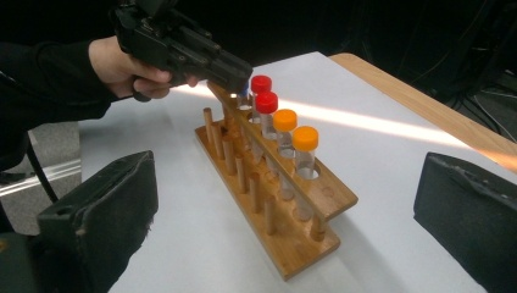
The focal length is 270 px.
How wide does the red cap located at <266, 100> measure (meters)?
0.018 meters

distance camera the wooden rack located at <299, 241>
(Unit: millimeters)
263 millimeters

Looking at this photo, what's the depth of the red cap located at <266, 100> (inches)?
9.2 inches

